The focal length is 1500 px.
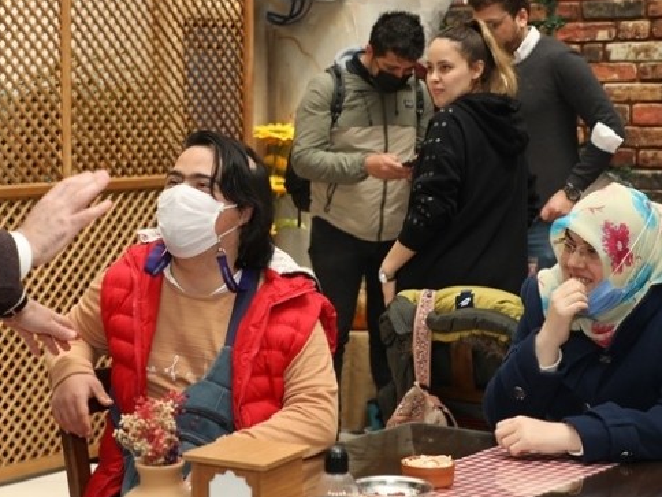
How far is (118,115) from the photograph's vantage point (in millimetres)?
5583

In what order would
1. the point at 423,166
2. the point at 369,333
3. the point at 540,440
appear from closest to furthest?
the point at 540,440 → the point at 423,166 → the point at 369,333

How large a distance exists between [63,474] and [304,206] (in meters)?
1.32

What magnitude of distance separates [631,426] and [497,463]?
23cm

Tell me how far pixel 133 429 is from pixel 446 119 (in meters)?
2.53

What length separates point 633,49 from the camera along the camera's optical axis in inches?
225

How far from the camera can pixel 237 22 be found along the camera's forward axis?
6.06 metres

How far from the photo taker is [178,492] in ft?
6.35

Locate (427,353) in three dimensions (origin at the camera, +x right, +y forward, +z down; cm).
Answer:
(24, 377, 26)

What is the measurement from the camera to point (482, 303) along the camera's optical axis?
3.78 metres

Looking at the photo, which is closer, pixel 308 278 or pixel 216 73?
pixel 308 278

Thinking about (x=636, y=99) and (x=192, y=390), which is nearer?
(x=192, y=390)

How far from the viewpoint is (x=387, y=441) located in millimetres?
2708

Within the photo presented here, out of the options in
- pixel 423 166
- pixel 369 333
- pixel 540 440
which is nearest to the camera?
pixel 540 440

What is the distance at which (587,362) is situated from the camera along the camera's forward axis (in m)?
2.73

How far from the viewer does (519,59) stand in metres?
4.96

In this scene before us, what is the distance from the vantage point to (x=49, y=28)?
5.29 metres

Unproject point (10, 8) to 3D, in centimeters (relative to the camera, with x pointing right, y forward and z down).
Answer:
(-112, 514, -83)

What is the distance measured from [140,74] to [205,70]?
36 cm

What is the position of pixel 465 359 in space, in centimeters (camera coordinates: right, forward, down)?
(33, 372, 27)

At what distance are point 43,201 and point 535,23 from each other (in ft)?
13.4

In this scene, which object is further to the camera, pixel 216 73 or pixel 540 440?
pixel 216 73

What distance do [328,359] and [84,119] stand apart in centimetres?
288
